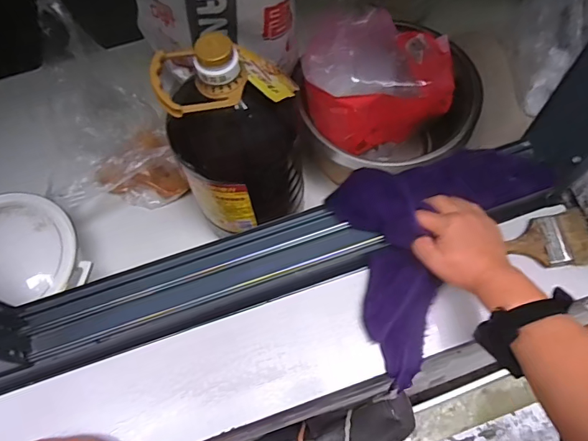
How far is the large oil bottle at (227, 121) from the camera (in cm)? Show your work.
Edge pixels: (203, 34), (272, 220)
Actual size ≈ 25.6 cm
Apparent size = √((272 − 203)² + (220 − 34)²) = 198 px
Focal length ≈ 450 px
Distance from the camera = focal length × actual size ÷ apparent size = 450 × 25.6 ÷ 198 = 58.2 cm
